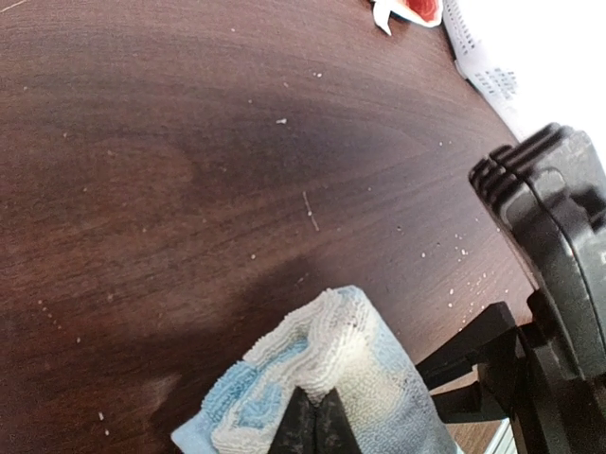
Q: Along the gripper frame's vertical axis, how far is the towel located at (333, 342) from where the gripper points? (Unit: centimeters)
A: 2.1 up
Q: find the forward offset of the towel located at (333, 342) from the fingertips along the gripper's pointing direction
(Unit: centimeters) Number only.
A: 0.6
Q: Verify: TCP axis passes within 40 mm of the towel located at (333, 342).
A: Yes
